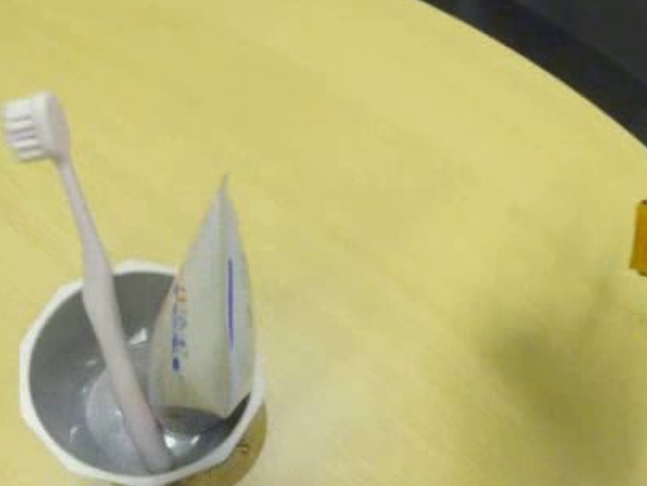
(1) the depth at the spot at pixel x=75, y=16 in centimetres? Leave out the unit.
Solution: 42.7
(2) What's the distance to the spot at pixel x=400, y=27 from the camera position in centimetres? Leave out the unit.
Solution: 49.0
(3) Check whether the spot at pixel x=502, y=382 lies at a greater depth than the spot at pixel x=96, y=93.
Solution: No.
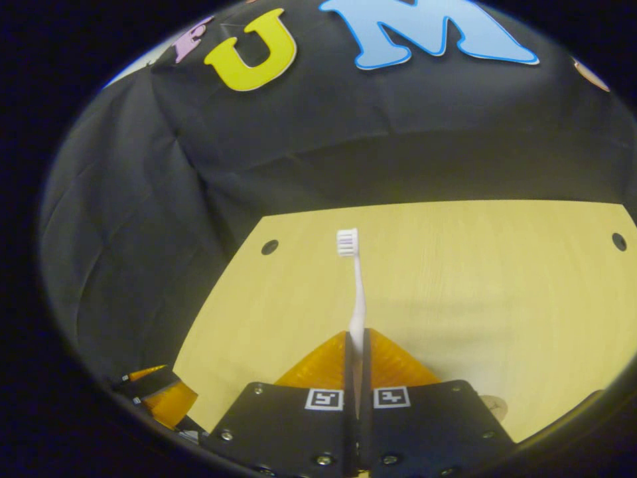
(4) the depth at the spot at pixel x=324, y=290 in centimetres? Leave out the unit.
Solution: 37.5
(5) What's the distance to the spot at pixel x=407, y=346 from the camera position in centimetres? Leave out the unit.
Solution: 22.5
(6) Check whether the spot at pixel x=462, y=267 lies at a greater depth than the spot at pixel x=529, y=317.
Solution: Yes.
